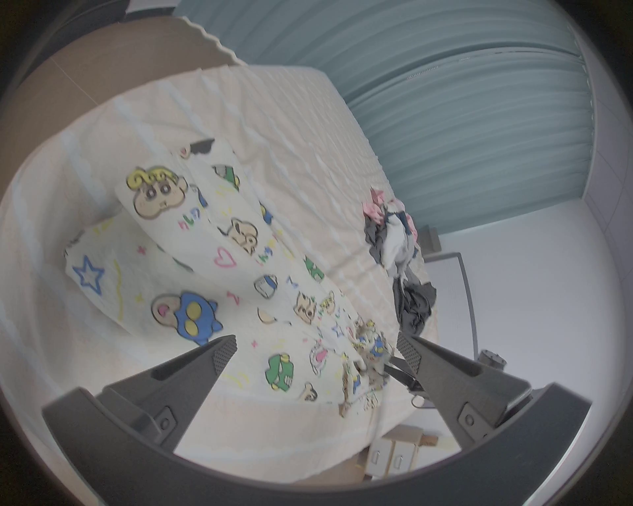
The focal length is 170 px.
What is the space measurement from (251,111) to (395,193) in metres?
1.61

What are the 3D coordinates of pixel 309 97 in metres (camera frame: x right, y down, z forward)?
(-0.024, -0.523, 0.450)

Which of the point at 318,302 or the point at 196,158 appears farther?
the point at 318,302

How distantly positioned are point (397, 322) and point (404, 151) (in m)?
1.30

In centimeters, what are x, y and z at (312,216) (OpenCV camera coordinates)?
(-0.7, -6.6, 31.3)

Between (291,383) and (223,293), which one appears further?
(291,383)

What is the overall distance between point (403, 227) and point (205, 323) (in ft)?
1.96

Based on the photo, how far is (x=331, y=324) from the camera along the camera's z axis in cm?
25.1

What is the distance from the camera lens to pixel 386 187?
1.02 m

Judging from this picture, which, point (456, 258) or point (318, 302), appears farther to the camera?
point (456, 258)

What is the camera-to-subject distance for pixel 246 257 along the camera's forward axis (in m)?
0.17

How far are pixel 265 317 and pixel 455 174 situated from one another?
1.80 m

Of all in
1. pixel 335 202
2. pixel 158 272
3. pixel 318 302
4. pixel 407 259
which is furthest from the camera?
pixel 407 259

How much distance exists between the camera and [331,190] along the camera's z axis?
395 mm

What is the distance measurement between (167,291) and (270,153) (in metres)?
0.26

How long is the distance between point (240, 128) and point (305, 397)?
407 millimetres

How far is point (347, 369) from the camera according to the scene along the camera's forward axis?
27.0cm

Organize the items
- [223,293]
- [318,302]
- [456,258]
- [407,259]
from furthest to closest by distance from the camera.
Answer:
[456,258]
[407,259]
[318,302]
[223,293]

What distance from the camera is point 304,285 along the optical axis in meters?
0.23

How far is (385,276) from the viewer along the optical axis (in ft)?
1.93

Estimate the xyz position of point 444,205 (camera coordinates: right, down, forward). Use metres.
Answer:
(1.325, -0.494, 1.476)

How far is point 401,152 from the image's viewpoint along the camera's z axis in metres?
1.18

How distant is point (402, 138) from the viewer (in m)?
1.08
